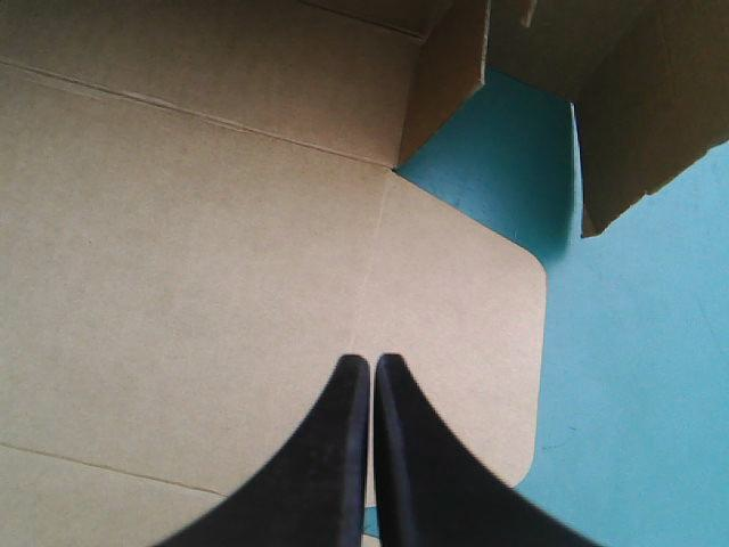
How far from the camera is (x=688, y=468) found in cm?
29.3

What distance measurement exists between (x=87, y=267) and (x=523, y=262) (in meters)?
0.226

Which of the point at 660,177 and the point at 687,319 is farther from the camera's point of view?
the point at 687,319

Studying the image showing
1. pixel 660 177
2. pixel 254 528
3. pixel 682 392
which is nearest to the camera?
pixel 254 528

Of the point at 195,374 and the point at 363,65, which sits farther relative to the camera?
the point at 363,65

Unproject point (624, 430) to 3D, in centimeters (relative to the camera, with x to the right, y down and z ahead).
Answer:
(13.5, 9.5, 29.3)

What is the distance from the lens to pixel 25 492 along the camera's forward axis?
235 millimetres

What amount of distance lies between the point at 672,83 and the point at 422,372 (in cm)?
17.6

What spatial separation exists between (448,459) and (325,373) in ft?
0.657

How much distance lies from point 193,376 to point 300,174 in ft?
0.391

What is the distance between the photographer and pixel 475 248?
314mm

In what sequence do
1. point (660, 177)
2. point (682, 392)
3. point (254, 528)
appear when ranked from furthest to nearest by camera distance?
point (682, 392), point (660, 177), point (254, 528)

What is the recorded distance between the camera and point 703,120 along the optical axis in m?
0.232

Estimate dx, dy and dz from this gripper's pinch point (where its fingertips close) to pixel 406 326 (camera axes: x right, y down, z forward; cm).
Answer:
(2.1, 0.9, 16.8)

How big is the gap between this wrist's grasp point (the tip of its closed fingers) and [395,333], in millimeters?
167

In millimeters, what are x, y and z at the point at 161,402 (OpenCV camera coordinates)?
(-91, 71, 256)

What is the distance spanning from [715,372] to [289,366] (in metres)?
0.235

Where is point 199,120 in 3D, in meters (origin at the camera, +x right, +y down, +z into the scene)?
(-0.090, -0.070, 0.311)

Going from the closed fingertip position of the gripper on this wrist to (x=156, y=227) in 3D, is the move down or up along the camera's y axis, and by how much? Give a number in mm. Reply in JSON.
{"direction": "up", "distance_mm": 42}

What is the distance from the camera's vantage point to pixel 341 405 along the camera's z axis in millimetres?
95

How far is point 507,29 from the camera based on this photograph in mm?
328

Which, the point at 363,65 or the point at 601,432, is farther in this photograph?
the point at 363,65

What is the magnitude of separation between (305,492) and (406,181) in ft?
0.858

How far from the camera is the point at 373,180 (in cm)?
31.7

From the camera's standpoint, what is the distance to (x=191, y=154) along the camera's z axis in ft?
0.994

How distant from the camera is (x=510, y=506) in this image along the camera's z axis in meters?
0.068

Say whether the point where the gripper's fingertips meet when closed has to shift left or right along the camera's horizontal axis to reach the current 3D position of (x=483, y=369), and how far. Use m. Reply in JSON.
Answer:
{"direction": "right", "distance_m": 0.060}
